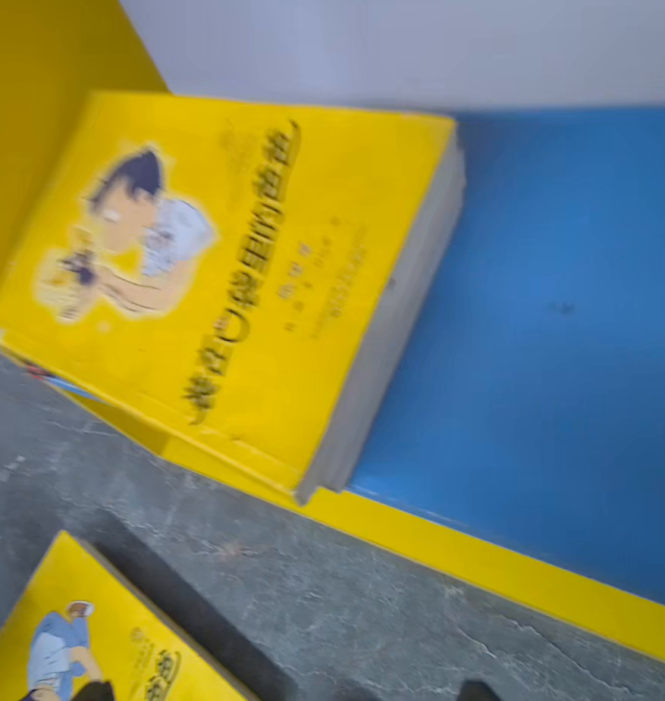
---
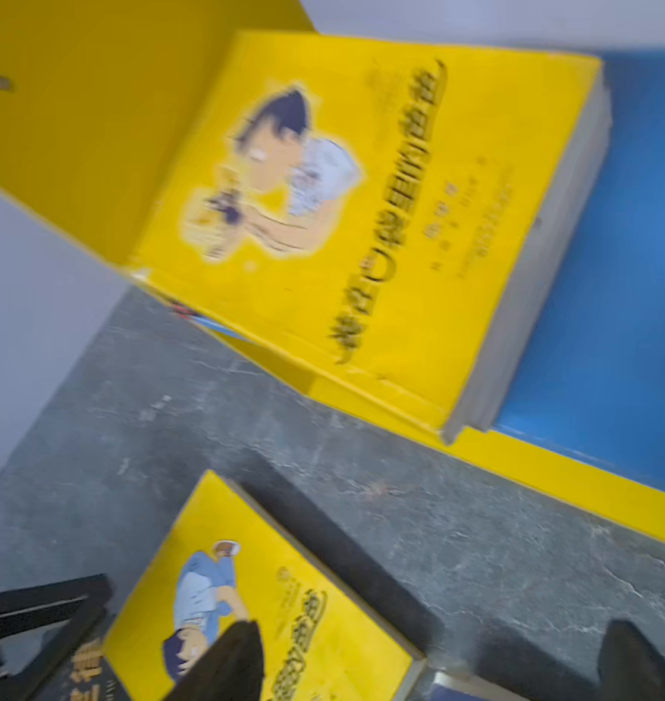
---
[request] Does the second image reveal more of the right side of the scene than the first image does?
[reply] No
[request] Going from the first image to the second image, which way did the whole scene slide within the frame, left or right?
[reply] Right
